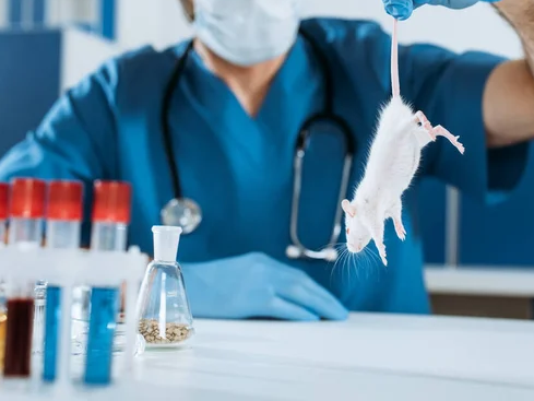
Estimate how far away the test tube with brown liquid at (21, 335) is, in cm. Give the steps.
Edges: (21, 281), (17, 377)
Actual size ≈ 5.6 cm
Size in pixels = √((21 - 17)² + (377 - 281)²) = 96 px
Focal length ≈ 780 px
Distance = focal length × actual size / size in pixels = 780 × 5.6 / 96 = 45.5 cm
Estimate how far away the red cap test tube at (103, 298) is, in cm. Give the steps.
Edges: (112, 181), (102, 384)
Actual size ≈ 11.9 cm
Size in pixels = √((112 - 102)² + (384 - 181)²) = 203 px
Distance = focal length × actual size / size in pixels = 780 × 11.9 / 203 = 45.7 cm
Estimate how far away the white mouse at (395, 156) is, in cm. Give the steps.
Edges: (395, 20), (383, 264)
Actual size ≈ 17.7 cm
Size in pixels = √((395 - 383)² + (264 - 20)²) = 244 px
Distance = focal length × actual size / size in pixels = 780 × 17.7 / 244 = 56.6 cm
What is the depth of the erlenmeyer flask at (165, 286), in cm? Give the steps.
Edges: (160, 225), (166, 346)
Actual size ≈ 9.7 cm
Size in pixels = √((166 - 160)² + (346 - 225)²) = 121 px
Distance = focal length × actual size / size in pixels = 780 × 9.7 / 121 = 62.5 cm
